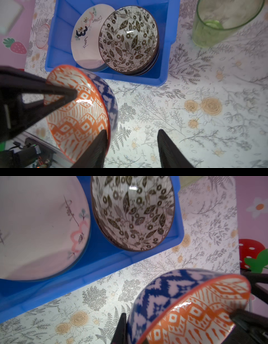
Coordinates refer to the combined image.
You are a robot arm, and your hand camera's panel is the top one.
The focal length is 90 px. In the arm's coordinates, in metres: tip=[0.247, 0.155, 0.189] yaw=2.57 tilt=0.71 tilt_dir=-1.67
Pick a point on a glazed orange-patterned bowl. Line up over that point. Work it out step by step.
Glazed orange-patterned bowl: pixel (81, 121)
Where the gripper would land: (154, 111)
Error right in the image ≈ -0.103 m
Error up in the image ≈ 0.000 m
Image right, in the arm's axes = (cos(yaw), sin(yaw)) = (cos(2.57), sin(2.57)) = (-0.841, 0.541)
Image up, in the arm's axes = (-sin(yaw), cos(yaw)) = (-0.541, -0.841)
Move = error right · image right + error up · image up = -0.103 · (-0.841, 0.541) + 0.000 · (-0.541, -0.841) = (0.087, -0.056) m
New position = tip + move = (0.247, 0.155) + (0.087, -0.056) = (0.334, 0.099) m
Length of the move = √(0.087² + (-0.056)²) = 0.103 m
Lined up before the move (within 0.02 m)? 0.103 ≥ 0.02, so no
